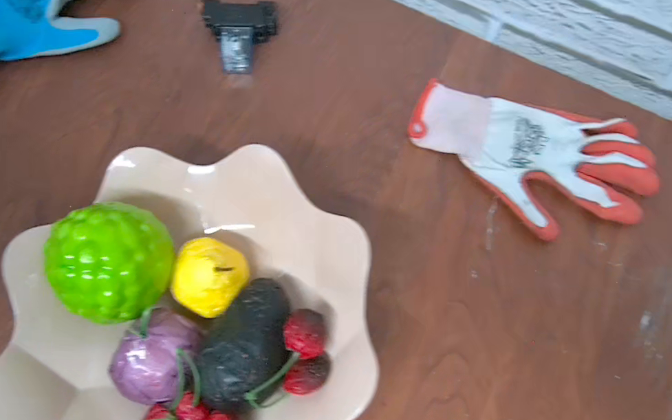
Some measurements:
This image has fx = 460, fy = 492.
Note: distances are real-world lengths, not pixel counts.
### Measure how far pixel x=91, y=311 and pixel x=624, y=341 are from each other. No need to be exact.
15 inches

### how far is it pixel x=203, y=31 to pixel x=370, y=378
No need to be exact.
15 inches

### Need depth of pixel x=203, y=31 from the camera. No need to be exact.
20 inches

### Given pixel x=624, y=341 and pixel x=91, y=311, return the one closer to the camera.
Pixel x=91, y=311

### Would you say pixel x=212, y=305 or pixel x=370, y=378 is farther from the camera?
Pixel x=212, y=305

